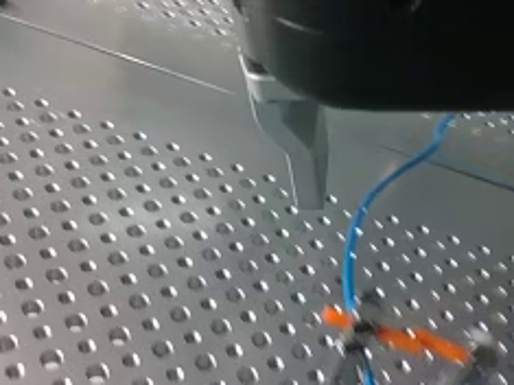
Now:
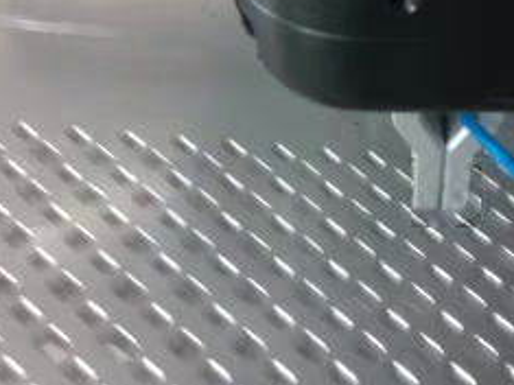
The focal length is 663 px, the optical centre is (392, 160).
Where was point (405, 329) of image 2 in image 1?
[229, 283]
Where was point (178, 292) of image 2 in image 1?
[91, 218]
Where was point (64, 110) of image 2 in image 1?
[73, 96]
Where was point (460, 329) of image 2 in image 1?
[267, 294]
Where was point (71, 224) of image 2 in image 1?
[45, 162]
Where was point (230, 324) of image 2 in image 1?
[115, 246]
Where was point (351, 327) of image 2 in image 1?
[193, 270]
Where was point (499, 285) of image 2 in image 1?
[312, 277]
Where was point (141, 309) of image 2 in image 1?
[63, 221]
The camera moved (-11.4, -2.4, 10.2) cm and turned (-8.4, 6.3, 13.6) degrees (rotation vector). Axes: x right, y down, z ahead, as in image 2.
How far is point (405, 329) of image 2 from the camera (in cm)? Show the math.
In image 1: (229, 283)
Lens distortion: small
With the camera's turn undone = (229, 283) rotated by (8.4, -6.3, -13.6) degrees = (177, 231)
Parallax in x = 177 - 405 = -228 px
Pixels from centre = 177 - 392 = -215 px
Depth = (focal length * move right - pixels from centre * move ahead) / parallax = (663 * (-11.4) - (-215) * 10.2) / (-228) = (-7558.2 - (-2193)) / (-228) = -5365.2 / (-228) = 23.5 cm
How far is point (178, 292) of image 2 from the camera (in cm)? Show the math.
In image 1: (91, 218)
Lens distortion: small
With the camera's turn undone = (91, 218) rotated by (8.4, -6.3, -13.6) degrees = (14, 203)
Parallax in x = 14 - 178 = -164 px
Pixels from centre = 14 - 392 = -378 px
Depth = (focal length * move right - pixels from centre * move ahead) / parallax = (663 * (-11.4) - (-378) * 10.2) / (-164) = (-7558.2 - (-3855.6)) / (-164) = -3702.6 / (-164) = 22.6 cm
